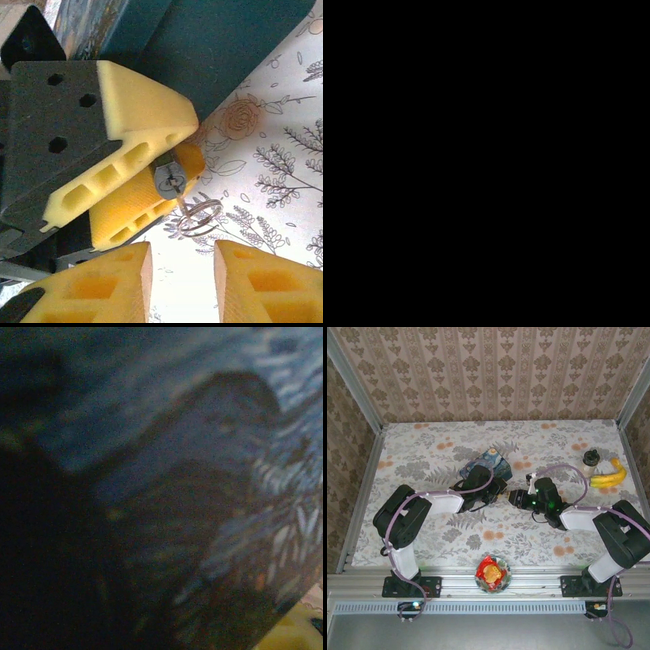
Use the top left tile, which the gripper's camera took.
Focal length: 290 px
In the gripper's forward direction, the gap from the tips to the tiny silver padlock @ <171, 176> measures 26 millimeters.
